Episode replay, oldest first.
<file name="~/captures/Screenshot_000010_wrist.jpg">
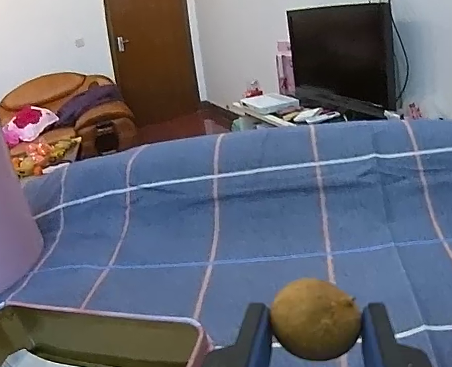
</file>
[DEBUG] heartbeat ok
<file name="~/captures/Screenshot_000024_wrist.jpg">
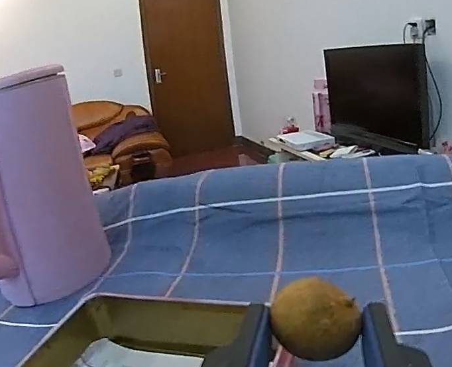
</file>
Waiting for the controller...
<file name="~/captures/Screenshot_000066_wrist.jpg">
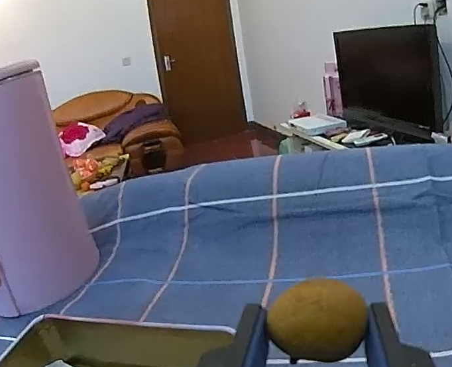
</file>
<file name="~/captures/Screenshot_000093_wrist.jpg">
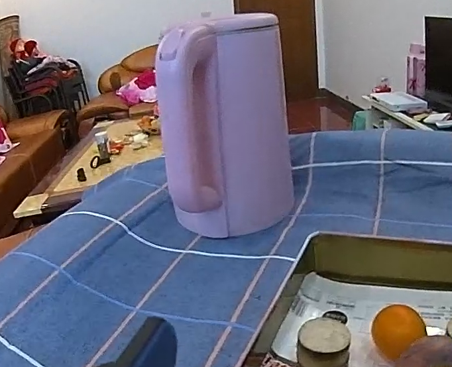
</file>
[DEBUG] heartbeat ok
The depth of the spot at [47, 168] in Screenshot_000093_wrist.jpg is 275 cm.
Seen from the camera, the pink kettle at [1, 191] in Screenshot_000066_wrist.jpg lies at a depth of 31 cm.
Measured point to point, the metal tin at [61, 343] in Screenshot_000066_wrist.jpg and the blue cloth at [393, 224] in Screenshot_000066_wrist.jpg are 27 cm apart.
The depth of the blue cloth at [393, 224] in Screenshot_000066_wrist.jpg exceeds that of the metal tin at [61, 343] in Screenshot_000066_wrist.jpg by 7 cm.
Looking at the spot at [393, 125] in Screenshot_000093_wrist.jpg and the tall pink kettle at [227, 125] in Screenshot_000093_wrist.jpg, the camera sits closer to the tall pink kettle at [227, 125] in Screenshot_000093_wrist.jpg.
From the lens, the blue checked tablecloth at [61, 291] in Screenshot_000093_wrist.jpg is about 33 cm away.
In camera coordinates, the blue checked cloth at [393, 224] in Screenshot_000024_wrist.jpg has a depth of 35 cm.
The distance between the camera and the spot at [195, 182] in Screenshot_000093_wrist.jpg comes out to 34 cm.
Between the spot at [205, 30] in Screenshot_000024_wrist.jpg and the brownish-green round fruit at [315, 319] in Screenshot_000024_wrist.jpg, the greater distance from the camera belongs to the spot at [205, 30] in Screenshot_000024_wrist.jpg.
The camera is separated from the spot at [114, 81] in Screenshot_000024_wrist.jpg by 407 cm.
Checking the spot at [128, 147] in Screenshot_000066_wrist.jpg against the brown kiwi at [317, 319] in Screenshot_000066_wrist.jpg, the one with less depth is the brown kiwi at [317, 319] in Screenshot_000066_wrist.jpg.
